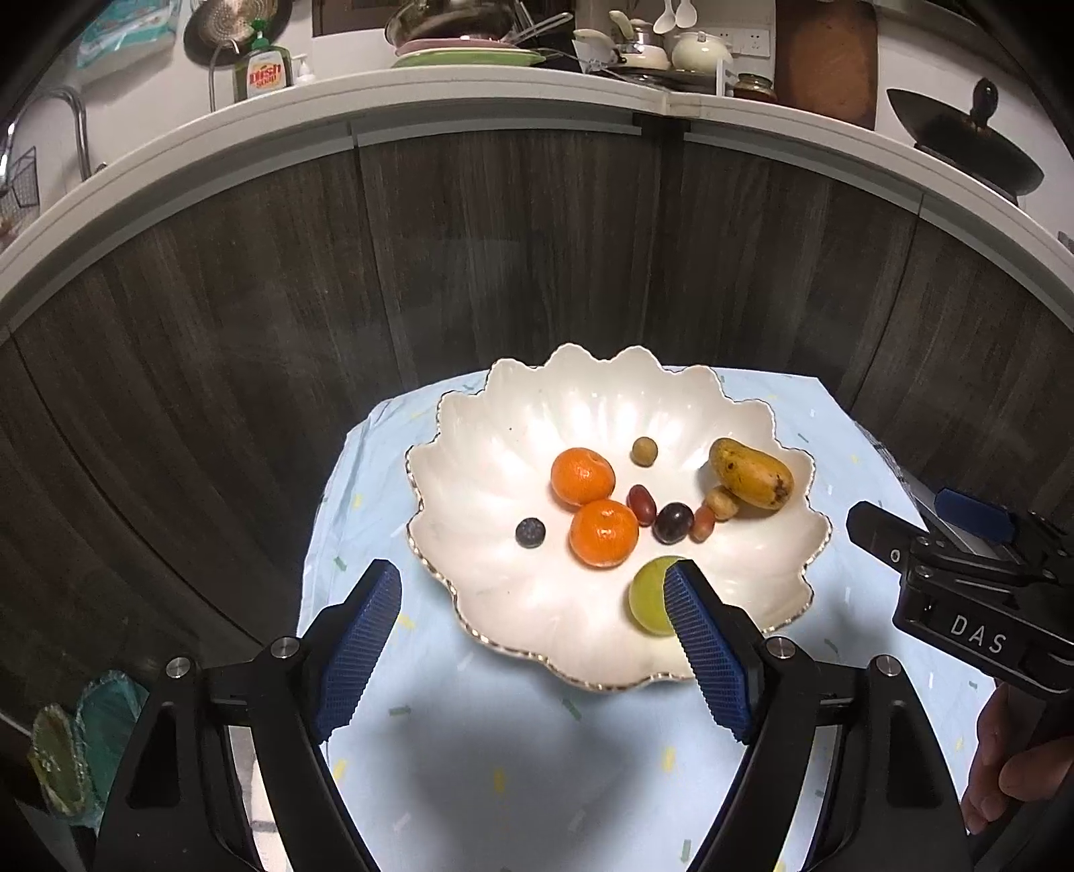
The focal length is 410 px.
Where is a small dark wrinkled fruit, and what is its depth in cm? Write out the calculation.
Pixel: (672, 525)
Opposite edges: (660, 542), (685, 505)
Span in pixels = √((685 - 660)² + (542 - 505)²) = 45 px
Physical span ≈ 3.1 cm
Depth = focal length × physical span / span in pixels = 410 × 3.1 / 45 = 28.2 cm
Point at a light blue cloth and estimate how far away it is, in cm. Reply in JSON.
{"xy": [468, 761], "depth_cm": 18.3}
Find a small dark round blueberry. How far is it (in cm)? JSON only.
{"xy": [531, 531], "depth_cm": 27.8}
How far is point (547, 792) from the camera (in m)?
0.17
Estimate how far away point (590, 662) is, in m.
0.20
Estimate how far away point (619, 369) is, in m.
0.35
